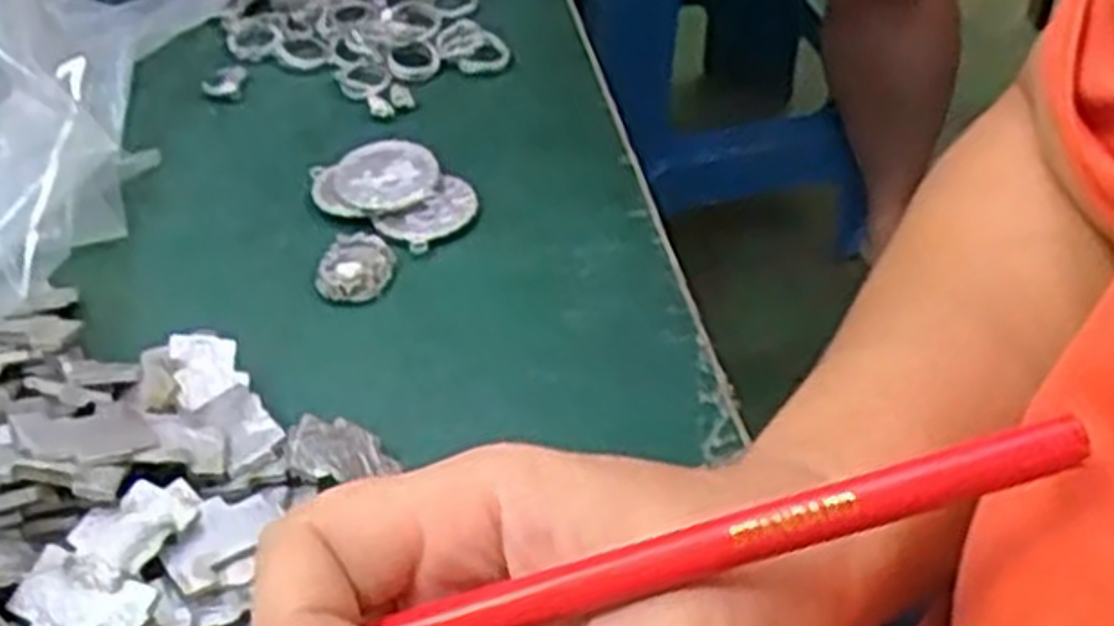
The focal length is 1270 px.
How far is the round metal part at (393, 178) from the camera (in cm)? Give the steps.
Opposite edges: (332, 178), (441, 178)
True size ≈ 3.8 cm
Size in pixels = 441 - 332 = 109 px
Depth = focal length × true size / size in pixels = 1270 × 3.8 / 109 = 44.3 cm
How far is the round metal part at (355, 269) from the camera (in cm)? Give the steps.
Opposite edges: (315, 268), (396, 268)
True size ≈ 2.7 cm
Size in pixels = 396 - 315 = 81 px
Depth = focal length × true size / size in pixels = 1270 × 2.7 / 81 = 42.3 cm
